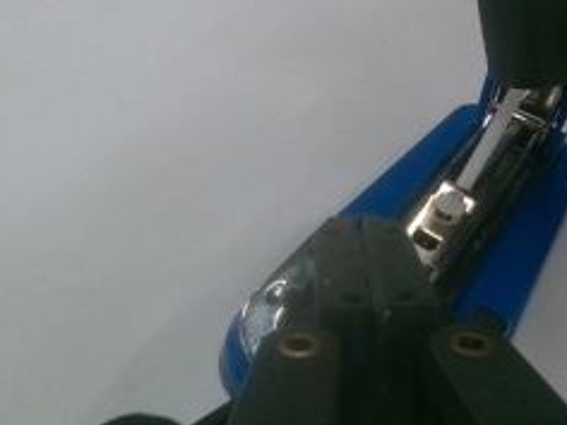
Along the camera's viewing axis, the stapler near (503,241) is 0.135 meters out.
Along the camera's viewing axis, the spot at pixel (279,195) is 0.166 meters out.
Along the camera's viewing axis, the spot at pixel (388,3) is 0.255 meters out.
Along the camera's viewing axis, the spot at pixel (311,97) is 0.202 meters out.
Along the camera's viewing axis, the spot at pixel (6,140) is 0.176 meters out.
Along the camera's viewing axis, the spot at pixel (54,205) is 0.159 meters out.
